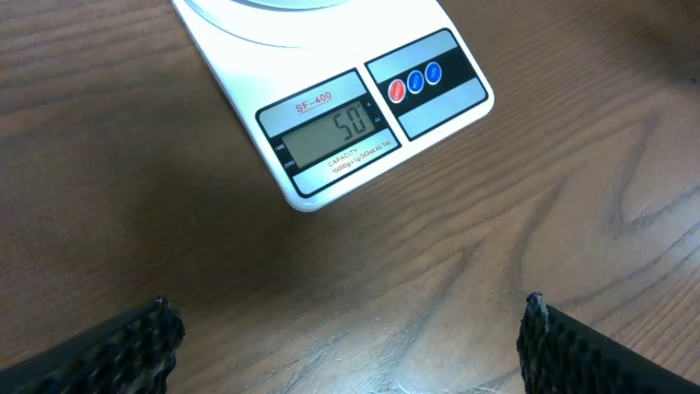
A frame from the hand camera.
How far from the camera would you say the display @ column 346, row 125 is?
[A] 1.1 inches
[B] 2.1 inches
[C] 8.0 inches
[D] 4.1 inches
[C]
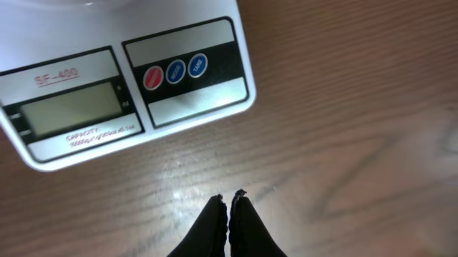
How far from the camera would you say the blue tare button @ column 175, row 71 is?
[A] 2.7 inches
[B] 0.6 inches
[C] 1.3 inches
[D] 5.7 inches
[D]
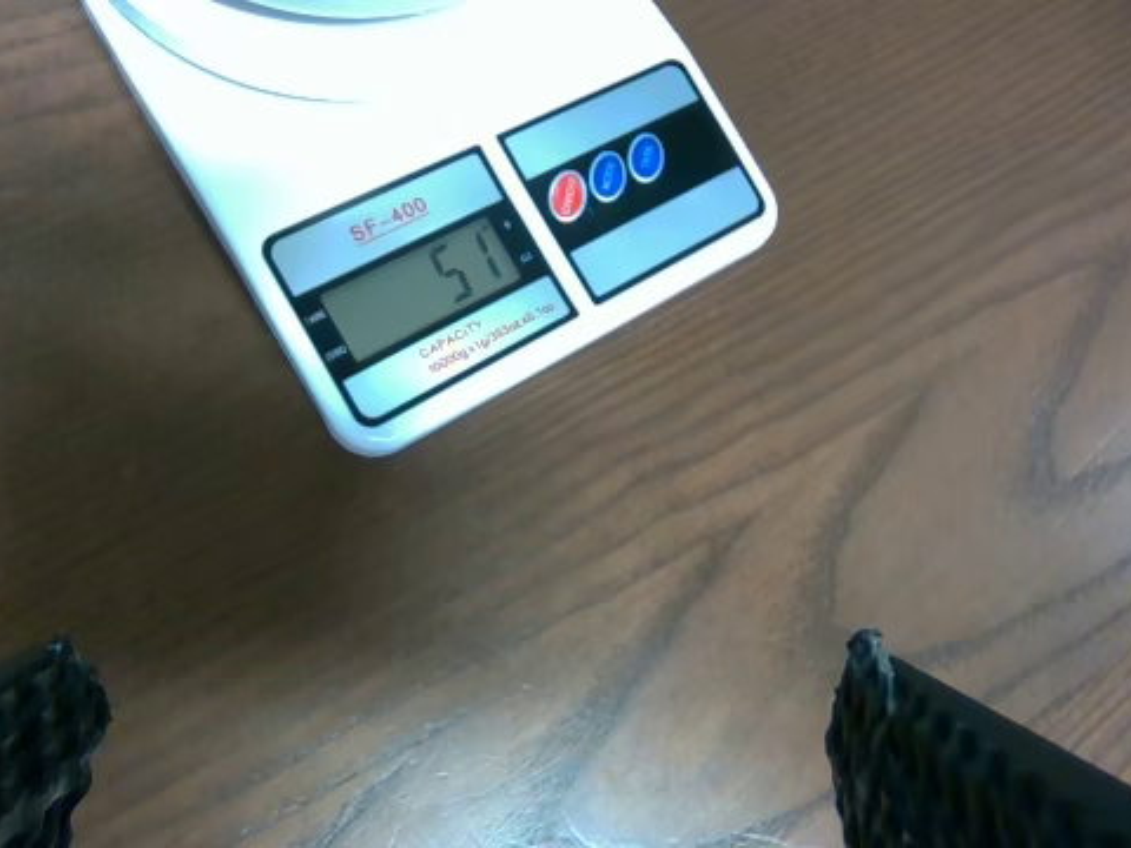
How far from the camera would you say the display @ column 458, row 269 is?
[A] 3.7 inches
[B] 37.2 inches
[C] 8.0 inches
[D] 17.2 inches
[C]
